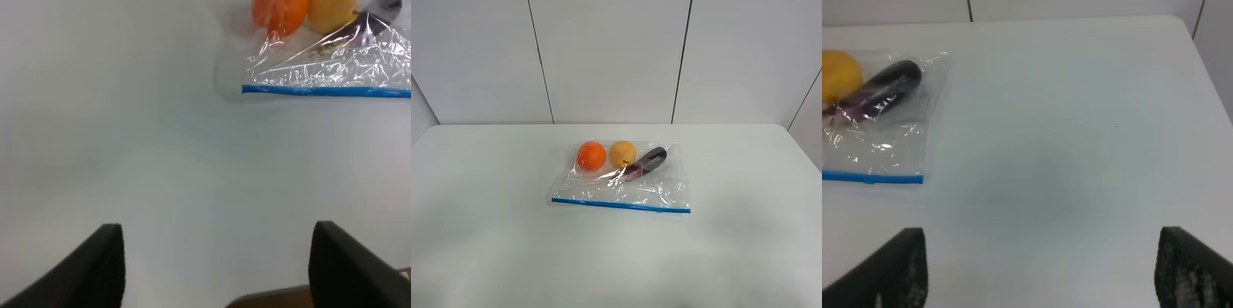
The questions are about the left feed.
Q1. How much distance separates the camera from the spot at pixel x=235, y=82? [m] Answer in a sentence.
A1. The distance between the camera and the spot at pixel x=235, y=82 comes out to 0.524 metres.

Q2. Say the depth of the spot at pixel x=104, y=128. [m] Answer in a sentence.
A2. The distance between the lens and the spot at pixel x=104, y=128 is 0.453 metres.

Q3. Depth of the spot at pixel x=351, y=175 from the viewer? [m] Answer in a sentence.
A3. From the lens, the spot at pixel x=351, y=175 is about 0.459 metres away.

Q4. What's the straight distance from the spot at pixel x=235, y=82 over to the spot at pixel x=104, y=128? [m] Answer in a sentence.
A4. Measured point to point, the spot at pixel x=235, y=82 and the spot at pixel x=104, y=128 are 0.186 metres apart.

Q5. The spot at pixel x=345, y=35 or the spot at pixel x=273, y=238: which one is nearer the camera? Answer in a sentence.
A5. In the depth comparison of the spot at pixel x=345, y=35 and the spot at pixel x=273, y=238, the closer one is the spot at pixel x=273, y=238.

